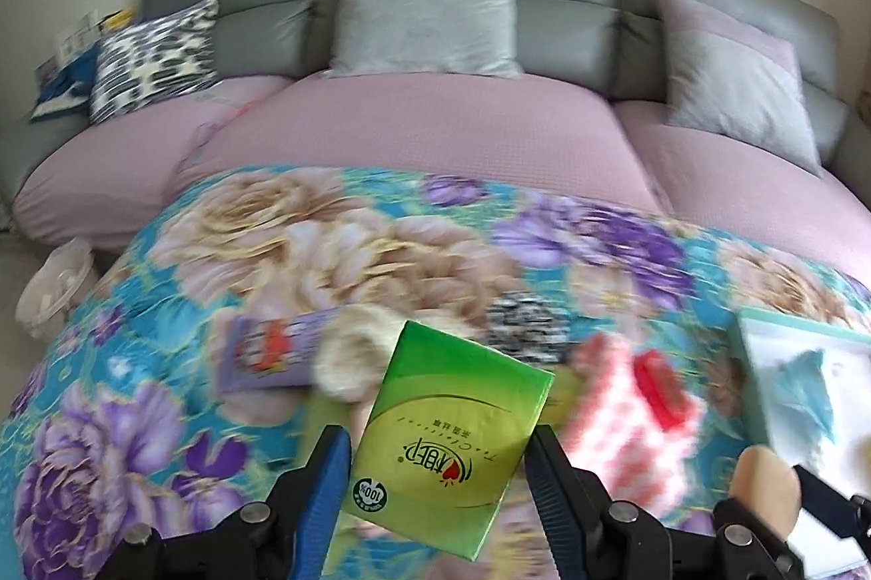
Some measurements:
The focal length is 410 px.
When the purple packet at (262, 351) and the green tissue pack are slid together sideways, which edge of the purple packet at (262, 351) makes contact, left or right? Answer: right
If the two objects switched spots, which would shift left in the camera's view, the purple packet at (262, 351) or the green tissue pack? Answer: the green tissue pack
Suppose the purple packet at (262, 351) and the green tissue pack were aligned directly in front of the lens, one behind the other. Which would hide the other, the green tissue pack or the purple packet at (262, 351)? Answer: the green tissue pack
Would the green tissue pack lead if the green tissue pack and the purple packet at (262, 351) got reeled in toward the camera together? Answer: yes
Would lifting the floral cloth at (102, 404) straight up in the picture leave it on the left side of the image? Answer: yes
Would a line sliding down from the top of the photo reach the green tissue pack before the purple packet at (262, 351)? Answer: no
